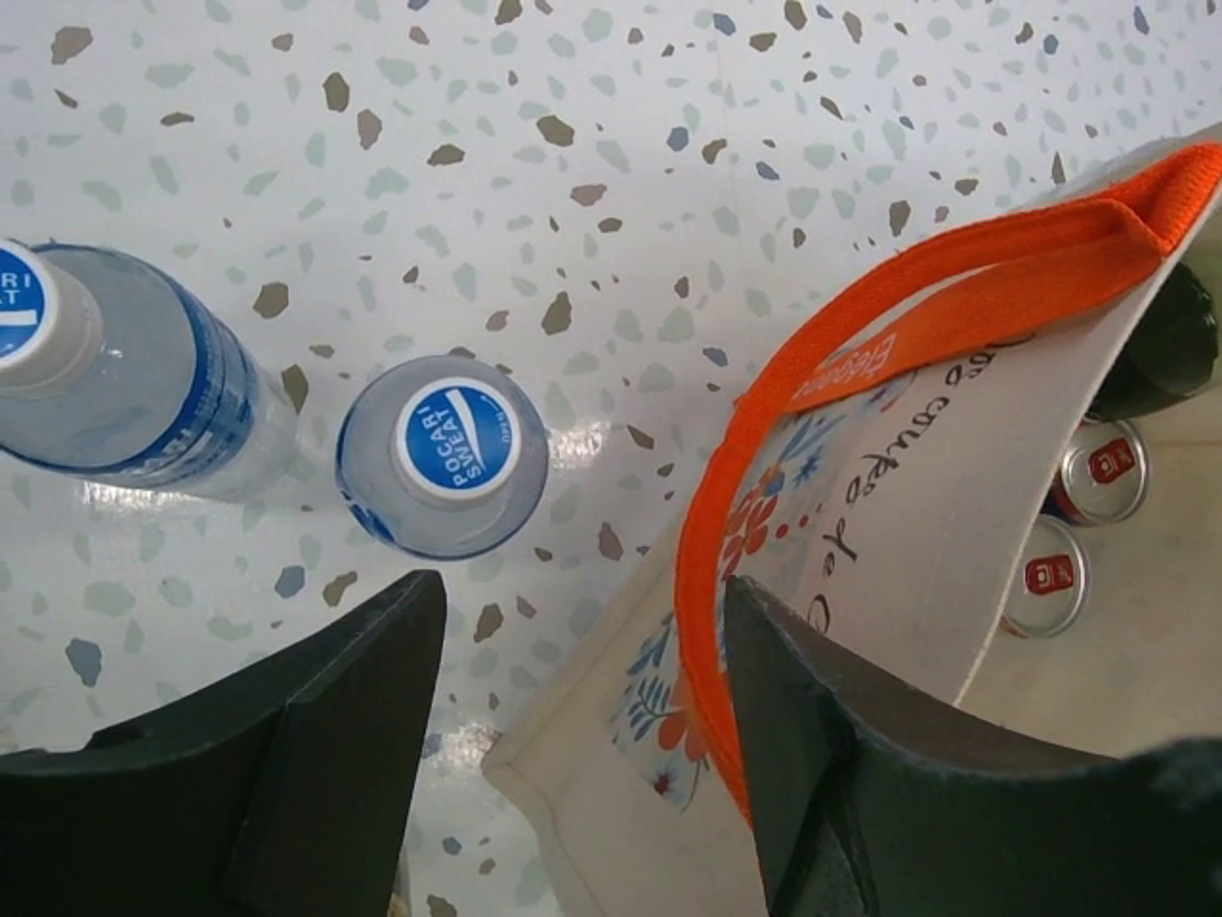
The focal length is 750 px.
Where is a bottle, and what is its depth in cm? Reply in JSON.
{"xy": [443, 440], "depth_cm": 17.2}
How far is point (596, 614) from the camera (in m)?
0.391
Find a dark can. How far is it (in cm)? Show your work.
Location: (1051, 587)
Edge pixels: (1033, 637), (1069, 528)
Size in the image = sqrt((1069 - 1033)^2 + (637 - 528)^2) = 115 px
True size ≈ 4.9 cm
Distance from the camera = focal length * true size / size in the image = 750 * 4.9 / 115 = 32.0 cm
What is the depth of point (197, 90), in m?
0.356
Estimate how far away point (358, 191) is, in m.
0.373
